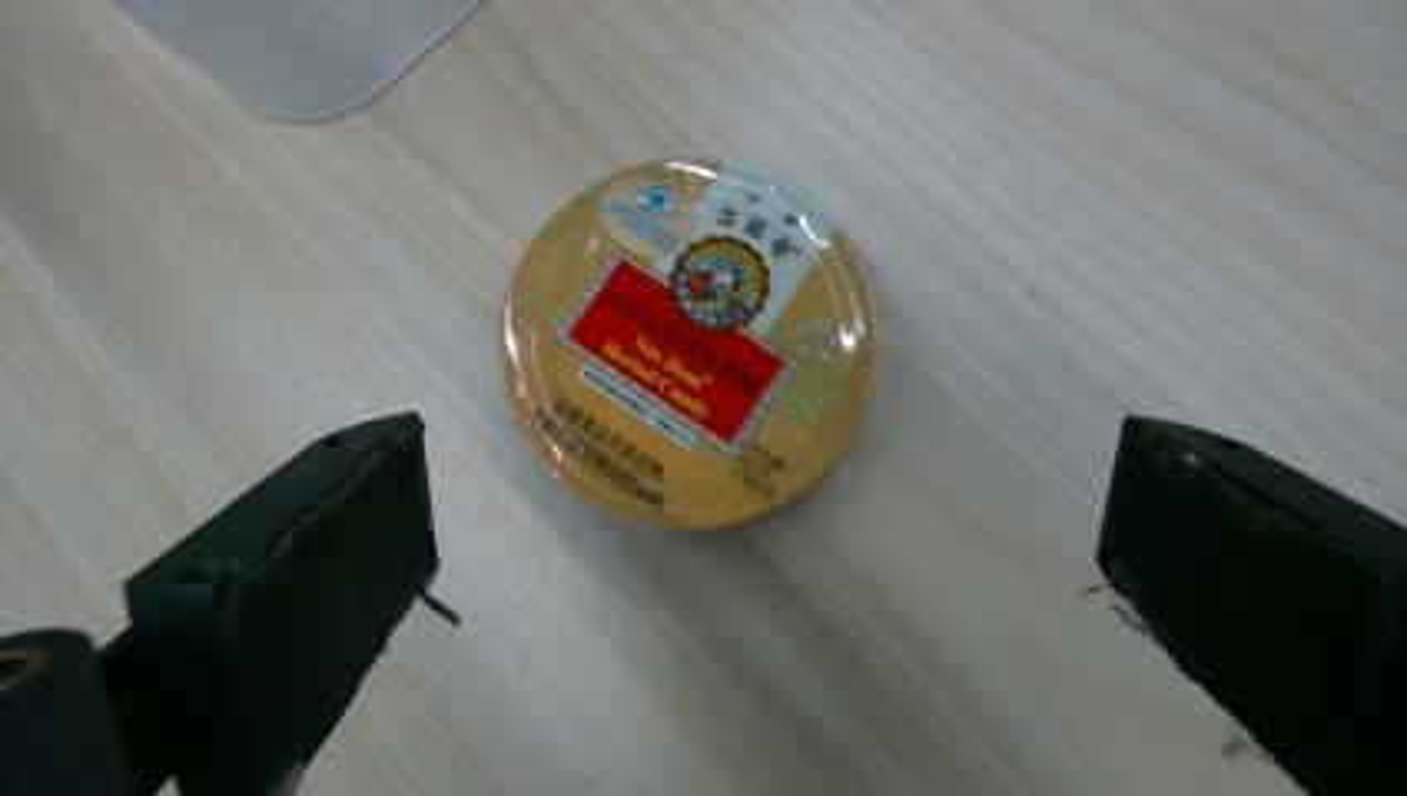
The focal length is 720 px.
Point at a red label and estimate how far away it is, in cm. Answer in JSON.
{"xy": [705, 369], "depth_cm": 13.7}
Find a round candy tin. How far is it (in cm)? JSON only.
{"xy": [691, 306], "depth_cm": 13.9}
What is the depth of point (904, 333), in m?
0.152
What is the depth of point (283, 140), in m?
0.172
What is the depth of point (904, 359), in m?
0.151
